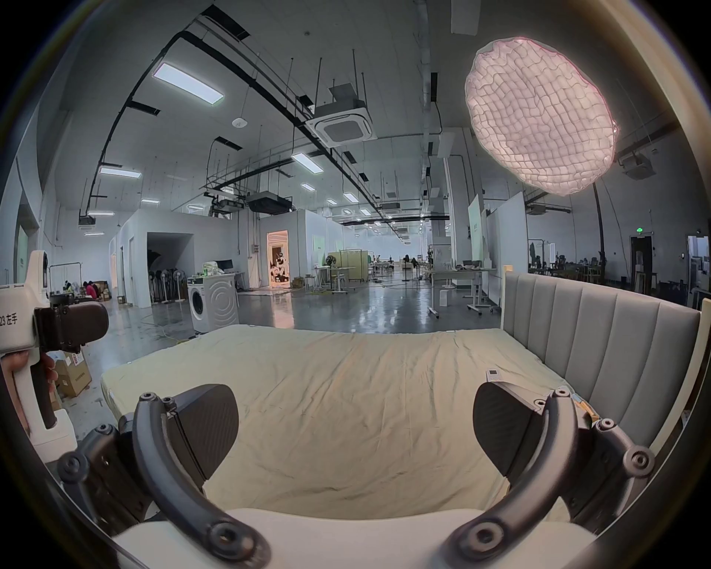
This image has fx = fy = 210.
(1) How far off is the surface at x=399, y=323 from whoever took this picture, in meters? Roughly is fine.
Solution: 3.04
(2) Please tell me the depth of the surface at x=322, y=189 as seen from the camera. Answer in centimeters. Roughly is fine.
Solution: 800
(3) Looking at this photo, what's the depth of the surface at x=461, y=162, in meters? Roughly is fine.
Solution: 5.32
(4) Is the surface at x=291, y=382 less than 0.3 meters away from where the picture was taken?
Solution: No
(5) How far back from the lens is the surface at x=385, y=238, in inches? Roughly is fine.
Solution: 306
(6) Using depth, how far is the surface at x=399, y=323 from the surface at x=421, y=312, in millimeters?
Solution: 765
